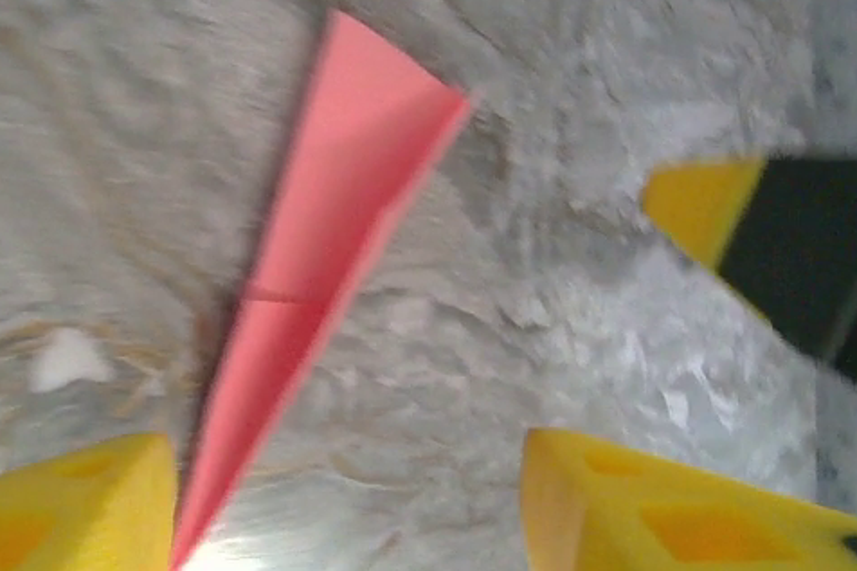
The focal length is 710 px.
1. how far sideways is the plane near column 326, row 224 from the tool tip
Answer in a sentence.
Lining my fingers up with the plane near column 326, row 224 takes a sideways move of 0.6 cm to the left.
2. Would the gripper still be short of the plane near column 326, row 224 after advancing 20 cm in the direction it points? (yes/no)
no
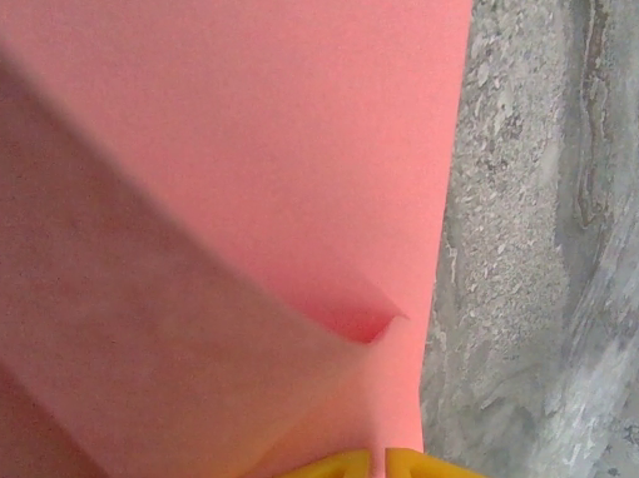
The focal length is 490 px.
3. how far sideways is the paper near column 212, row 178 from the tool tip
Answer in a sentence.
Lining my fingers up with the paper near column 212, row 178 takes a sideways move of 1.9 cm to the left.
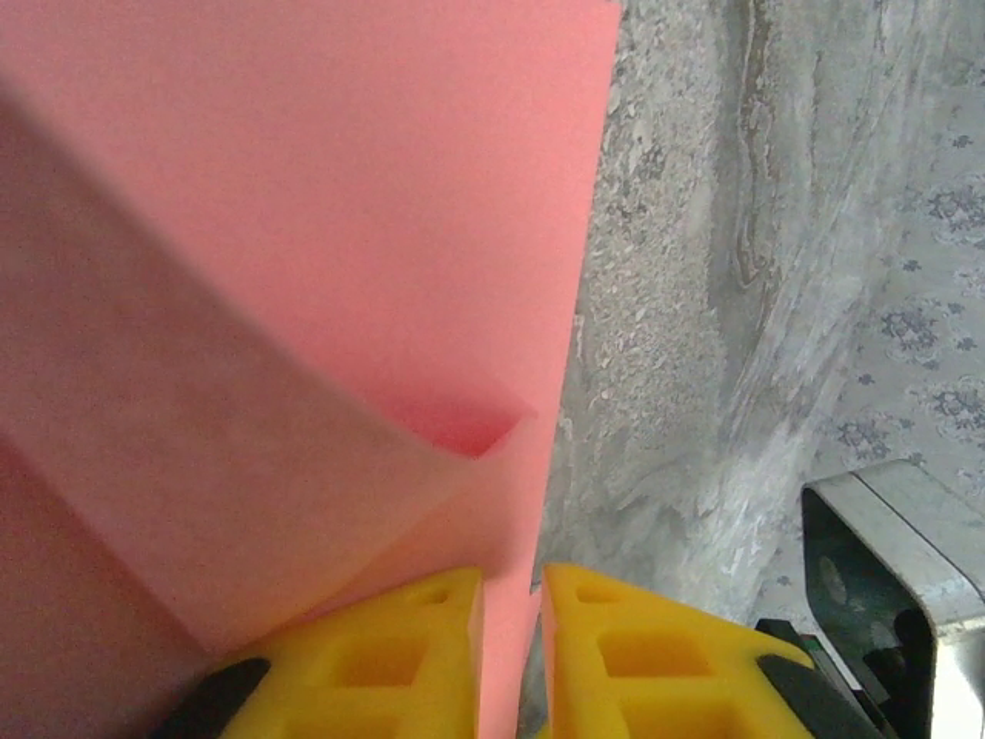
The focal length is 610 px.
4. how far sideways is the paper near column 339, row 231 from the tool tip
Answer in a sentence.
Lining my fingers up with the paper near column 339, row 231 takes a sideways move of 1.8 cm to the left.
